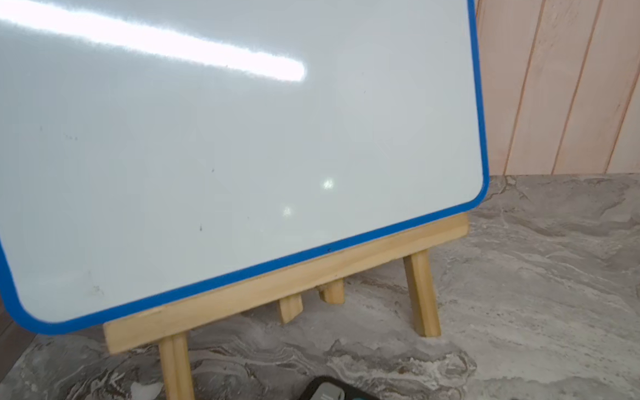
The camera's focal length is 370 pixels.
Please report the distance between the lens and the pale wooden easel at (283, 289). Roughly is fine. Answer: 20 centimetres
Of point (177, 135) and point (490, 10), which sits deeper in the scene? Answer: point (490, 10)
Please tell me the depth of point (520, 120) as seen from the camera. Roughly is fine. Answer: 47 centimetres
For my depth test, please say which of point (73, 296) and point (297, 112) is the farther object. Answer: point (297, 112)
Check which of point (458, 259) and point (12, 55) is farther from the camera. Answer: point (458, 259)
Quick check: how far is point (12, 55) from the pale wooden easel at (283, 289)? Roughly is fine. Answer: 16 centimetres
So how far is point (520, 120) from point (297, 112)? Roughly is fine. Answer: 38 centimetres
